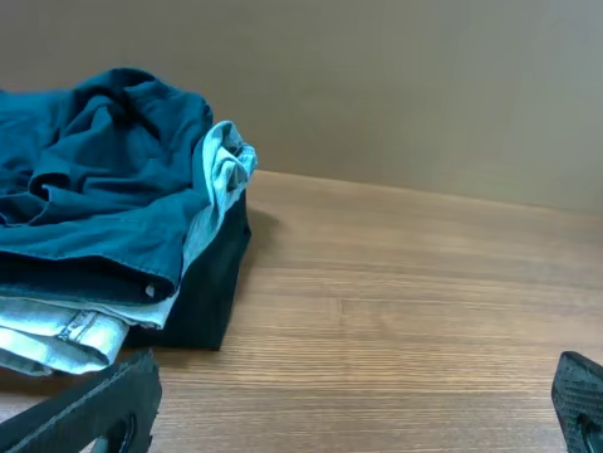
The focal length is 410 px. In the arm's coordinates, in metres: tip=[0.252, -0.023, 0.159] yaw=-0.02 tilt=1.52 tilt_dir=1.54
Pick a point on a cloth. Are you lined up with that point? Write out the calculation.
Cloth: at (81, 203)
Going straight down, the gripper lands: below the image
Offset right in the image ≈ -0.169 m
Offset up in the image ≈ 0.172 m
Image right, in the arm's axes = (cos(yaw), sin(yaw)) = (cos(-0.02), sin(-0.02)) = (1.000, -0.020)
Image up, in the arm's axes = (-sin(yaw), cos(yaw)) = (0.020, 1.000)
Move = offset right * image right + offset up * image up = -0.169 * (1.000, -0.020) + 0.172 * (0.020, 1.000) = (-0.166, 0.175) m
Goal = tip + move = (0.252, -0.023) + (-0.166, 0.175) = (0.086, 0.152) m
Length of the move = sqrt((-0.166)^2 + 0.175^2) = 0.241 m
Lined up (within 0.02 m)? 0.241 >= 0.02, so no
